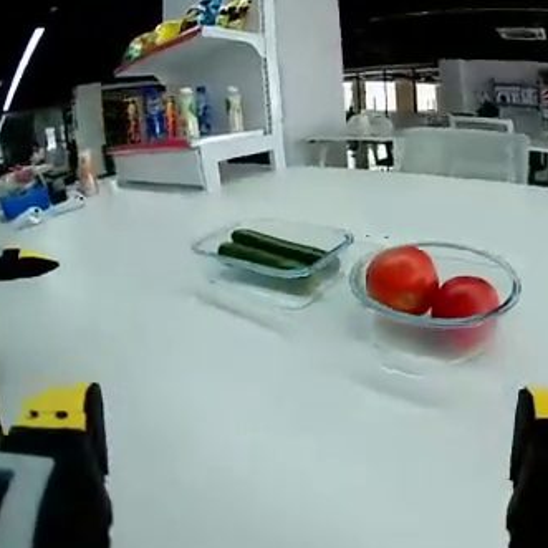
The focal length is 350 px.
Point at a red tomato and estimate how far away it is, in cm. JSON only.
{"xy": [403, 274], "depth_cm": 32.9}
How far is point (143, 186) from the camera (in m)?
1.319
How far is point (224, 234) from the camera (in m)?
0.517
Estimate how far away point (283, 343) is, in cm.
34.5
